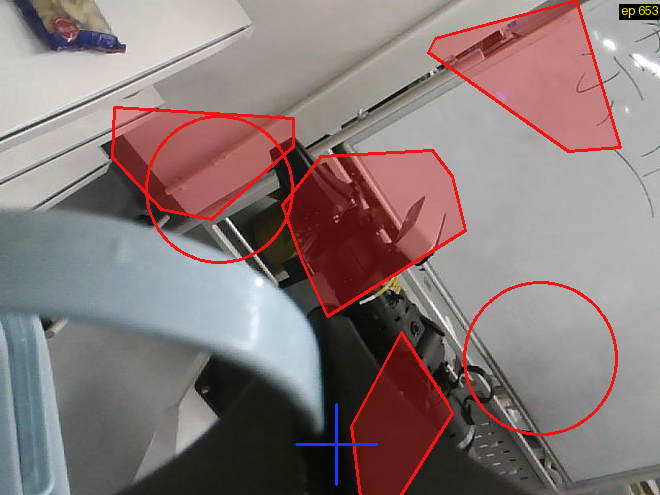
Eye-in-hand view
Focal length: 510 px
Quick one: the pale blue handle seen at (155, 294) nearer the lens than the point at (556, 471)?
Yep.

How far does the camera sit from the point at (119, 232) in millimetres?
69mm.

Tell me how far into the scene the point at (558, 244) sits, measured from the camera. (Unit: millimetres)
1125mm.

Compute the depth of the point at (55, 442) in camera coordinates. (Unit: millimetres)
266mm.

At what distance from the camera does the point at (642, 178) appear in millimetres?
1026mm.

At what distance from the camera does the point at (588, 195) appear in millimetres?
1063mm.

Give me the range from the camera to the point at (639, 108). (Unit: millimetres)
972mm.

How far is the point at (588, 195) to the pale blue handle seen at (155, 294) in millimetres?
1155mm.

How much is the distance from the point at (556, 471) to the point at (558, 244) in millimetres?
739mm.

